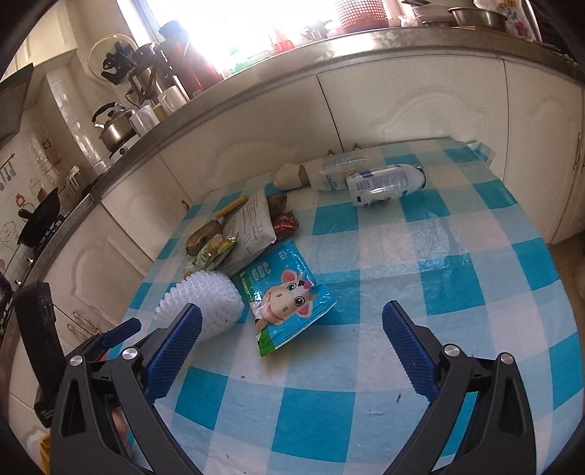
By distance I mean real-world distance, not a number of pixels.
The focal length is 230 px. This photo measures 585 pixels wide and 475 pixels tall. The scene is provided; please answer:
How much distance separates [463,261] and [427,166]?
0.600 feet

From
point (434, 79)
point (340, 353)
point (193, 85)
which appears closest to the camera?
point (340, 353)

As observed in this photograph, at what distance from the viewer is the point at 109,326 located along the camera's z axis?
1.856ft

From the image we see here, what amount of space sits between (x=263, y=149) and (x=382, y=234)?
1.026 ft

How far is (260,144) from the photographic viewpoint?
0.42m

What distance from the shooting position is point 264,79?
0.31 m

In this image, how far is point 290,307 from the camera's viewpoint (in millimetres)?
188

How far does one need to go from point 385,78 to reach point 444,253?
0.31 metres

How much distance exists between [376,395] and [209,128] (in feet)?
1.64

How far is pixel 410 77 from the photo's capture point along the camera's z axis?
27.4 centimetres

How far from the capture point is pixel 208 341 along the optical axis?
0.21 metres

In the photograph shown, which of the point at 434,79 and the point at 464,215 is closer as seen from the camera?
the point at 464,215

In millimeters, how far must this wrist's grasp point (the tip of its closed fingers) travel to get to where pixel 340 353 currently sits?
67

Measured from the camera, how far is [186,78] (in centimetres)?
59.5

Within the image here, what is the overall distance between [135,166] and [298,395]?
0.64 m

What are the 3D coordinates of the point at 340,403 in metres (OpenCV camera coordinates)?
(0.033, 0.115, 0.127)

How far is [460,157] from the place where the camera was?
0.27m

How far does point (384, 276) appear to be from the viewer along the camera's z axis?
0.629 ft

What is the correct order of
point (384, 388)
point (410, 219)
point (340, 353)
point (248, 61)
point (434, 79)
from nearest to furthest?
point (384, 388), point (340, 353), point (410, 219), point (434, 79), point (248, 61)

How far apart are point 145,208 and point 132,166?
15.9cm

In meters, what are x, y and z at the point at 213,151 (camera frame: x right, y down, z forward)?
(-0.176, -0.198, 0.442)

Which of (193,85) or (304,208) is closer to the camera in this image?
(304,208)

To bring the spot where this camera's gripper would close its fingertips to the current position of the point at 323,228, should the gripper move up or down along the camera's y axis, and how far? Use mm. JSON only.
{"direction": "up", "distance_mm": 52}

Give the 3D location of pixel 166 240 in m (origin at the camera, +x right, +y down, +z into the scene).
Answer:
(-0.447, -0.004, 0.700)

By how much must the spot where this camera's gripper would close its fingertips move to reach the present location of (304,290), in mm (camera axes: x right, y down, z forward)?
(8, 5, 64)

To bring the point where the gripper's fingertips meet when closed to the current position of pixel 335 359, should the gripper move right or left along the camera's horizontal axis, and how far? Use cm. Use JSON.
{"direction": "right", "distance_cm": 3.1}

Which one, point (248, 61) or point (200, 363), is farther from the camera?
point (248, 61)
